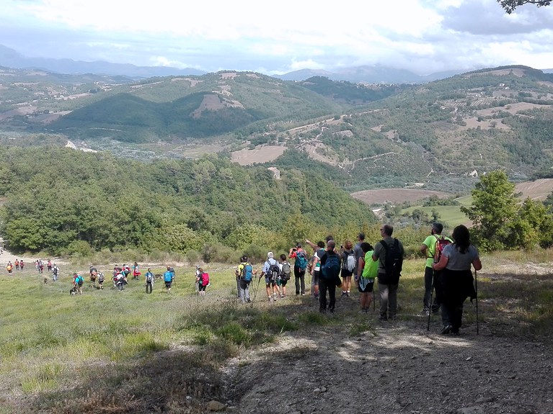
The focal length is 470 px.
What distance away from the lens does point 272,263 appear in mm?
13522

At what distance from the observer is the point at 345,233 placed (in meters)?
50.6

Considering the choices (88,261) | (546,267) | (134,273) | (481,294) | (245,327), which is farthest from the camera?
(88,261)

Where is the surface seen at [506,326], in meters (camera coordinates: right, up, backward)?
(3.82, -1.99, -7.66)

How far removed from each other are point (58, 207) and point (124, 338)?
72.3m

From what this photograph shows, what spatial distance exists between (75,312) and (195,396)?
12770mm

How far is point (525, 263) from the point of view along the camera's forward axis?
61.0ft

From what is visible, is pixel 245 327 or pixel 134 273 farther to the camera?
pixel 134 273

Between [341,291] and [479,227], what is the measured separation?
20.7 m

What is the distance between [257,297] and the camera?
1557cm

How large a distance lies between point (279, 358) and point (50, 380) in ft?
9.96

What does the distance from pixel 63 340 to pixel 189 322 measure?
2484mm

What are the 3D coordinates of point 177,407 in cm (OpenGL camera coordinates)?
(-106, -217, -505)

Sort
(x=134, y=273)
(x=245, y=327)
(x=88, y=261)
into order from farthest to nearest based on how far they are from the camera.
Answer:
(x=88, y=261) > (x=134, y=273) > (x=245, y=327)

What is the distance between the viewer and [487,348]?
627 cm

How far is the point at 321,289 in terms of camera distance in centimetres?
999

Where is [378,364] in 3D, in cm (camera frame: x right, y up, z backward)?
(132, -204, -600)

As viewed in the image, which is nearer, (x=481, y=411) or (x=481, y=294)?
(x=481, y=411)

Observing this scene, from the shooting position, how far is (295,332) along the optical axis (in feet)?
26.8

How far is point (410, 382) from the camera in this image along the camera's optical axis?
5199 mm

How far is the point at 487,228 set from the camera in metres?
30.1

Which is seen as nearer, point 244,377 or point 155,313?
point 244,377

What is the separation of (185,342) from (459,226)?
187 inches
